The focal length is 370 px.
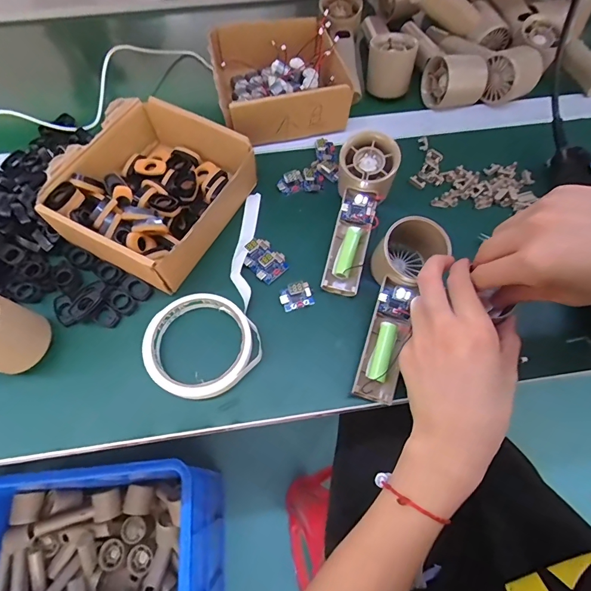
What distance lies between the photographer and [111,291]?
35.7cm

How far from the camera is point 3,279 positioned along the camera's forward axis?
0.360 metres

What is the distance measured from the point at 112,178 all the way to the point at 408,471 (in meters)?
0.377

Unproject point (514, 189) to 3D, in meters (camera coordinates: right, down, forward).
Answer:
(0.239, -0.116, 0.406)

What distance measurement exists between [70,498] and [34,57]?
111.0cm

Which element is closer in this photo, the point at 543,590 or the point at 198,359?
the point at 543,590

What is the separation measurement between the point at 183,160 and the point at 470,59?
358 millimetres

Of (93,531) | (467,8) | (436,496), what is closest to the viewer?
(436,496)

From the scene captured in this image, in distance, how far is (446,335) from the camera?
0.267 meters

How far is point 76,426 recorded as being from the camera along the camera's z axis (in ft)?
1.015

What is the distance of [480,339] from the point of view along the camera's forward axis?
25.8 centimetres

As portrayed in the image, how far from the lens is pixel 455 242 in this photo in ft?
1.284

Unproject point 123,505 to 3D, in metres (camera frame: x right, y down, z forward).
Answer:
(-0.372, 0.454, 0.804)

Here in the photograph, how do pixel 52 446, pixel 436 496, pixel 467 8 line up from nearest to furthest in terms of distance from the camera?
pixel 436 496 → pixel 52 446 → pixel 467 8

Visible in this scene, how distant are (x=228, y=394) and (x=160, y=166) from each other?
255mm

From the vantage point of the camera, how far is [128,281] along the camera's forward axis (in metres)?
0.362

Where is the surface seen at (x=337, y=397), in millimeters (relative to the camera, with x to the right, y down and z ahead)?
(37, 89, 323)

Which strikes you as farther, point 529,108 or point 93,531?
point 93,531

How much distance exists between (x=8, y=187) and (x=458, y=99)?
0.528m

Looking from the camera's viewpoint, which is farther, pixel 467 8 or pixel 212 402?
pixel 467 8

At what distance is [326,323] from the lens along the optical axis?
0.350 meters

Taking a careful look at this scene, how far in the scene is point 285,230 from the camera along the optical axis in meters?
0.389

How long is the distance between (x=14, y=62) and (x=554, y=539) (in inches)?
57.64
